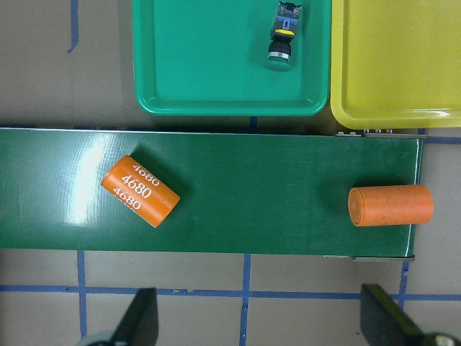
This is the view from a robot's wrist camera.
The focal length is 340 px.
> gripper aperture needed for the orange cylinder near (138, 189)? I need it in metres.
0.047 meters
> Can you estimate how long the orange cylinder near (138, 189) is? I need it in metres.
0.084 meters
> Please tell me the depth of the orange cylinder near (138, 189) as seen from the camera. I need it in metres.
0.386 meters
